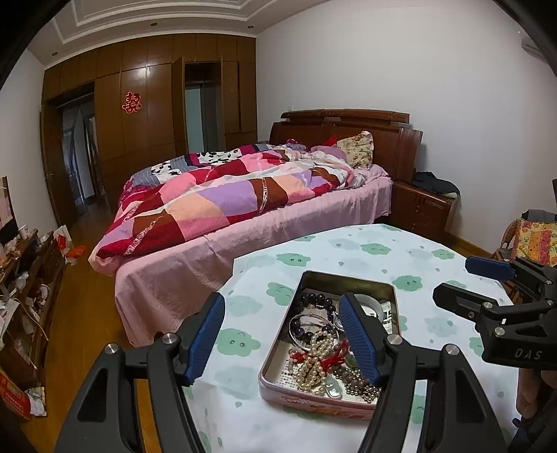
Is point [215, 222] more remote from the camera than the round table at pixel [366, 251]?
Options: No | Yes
Yes
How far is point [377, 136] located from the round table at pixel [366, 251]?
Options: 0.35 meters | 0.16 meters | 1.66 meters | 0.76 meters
1.66 meters
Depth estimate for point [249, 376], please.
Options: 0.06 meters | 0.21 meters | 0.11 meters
0.21 meters
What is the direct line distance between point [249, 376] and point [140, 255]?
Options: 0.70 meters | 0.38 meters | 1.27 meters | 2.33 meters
0.70 meters
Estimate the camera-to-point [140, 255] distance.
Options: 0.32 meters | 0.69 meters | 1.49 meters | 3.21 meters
0.69 meters
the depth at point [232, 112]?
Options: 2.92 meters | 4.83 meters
2.92 meters
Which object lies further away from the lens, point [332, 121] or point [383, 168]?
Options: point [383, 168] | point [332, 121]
point [332, 121]
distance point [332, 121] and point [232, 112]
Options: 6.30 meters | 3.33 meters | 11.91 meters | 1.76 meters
1.76 meters
